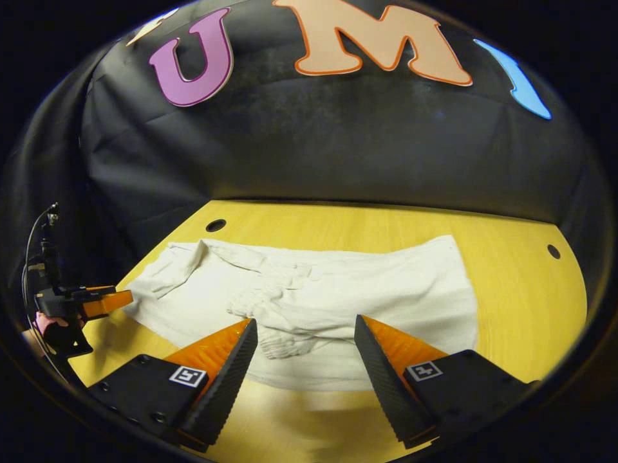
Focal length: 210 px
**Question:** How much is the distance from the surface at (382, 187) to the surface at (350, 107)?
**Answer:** 0.208 m

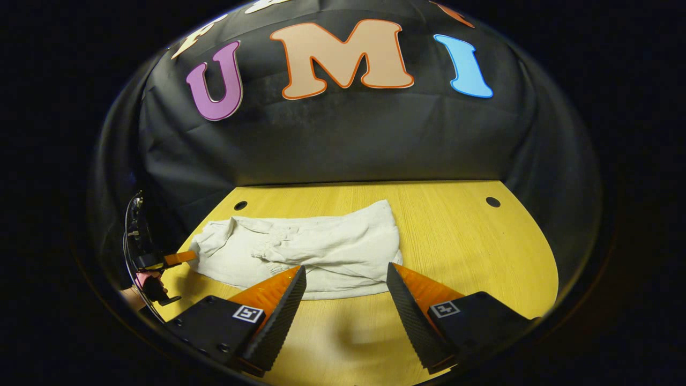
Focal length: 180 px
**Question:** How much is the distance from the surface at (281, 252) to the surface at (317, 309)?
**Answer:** 0.143 m

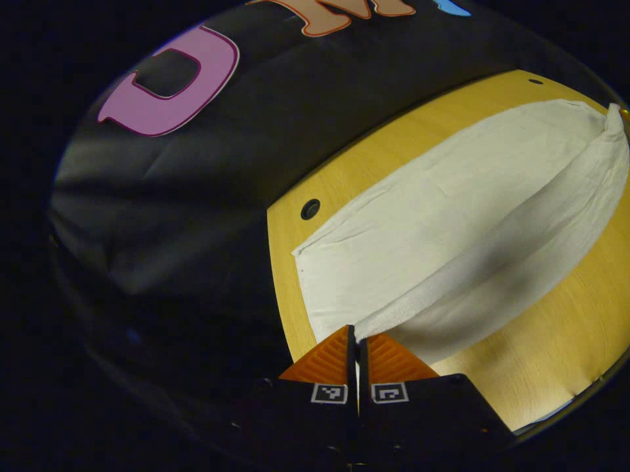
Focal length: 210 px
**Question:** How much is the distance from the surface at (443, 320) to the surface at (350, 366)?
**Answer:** 0.102 m

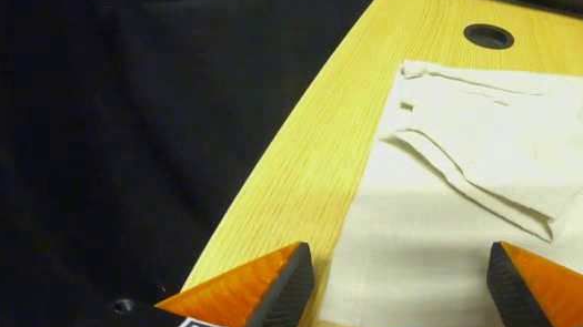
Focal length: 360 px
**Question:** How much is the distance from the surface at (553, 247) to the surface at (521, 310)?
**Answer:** 0.068 m

